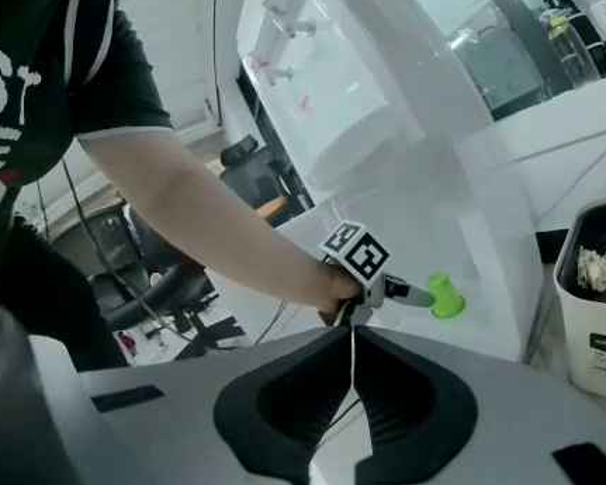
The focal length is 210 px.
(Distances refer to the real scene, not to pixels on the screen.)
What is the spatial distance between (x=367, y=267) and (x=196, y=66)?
333.2 centimetres

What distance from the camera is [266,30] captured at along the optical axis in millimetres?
279

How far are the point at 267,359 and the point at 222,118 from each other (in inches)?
150.31

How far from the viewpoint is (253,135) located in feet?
8.323

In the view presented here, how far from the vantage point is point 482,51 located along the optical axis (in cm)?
34.2

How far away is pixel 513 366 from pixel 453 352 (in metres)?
0.024

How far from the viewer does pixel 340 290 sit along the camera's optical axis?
1.041 ft

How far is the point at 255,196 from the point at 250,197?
0.120 feet

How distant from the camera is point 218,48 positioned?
1858mm

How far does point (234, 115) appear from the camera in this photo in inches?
98.16

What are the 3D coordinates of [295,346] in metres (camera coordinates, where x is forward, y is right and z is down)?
(0.089, -0.004, 0.044)

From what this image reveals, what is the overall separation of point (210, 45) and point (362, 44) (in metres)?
2.805

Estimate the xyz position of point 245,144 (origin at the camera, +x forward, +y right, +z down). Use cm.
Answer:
(165.6, -49.5, -77.6)

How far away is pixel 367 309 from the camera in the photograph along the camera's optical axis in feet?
1.025

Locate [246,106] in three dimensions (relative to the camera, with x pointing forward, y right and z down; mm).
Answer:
(2522, -818, -1732)

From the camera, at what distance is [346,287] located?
0.316 meters

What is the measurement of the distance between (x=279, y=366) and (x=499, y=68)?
0.845 m

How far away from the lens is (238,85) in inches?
98.44
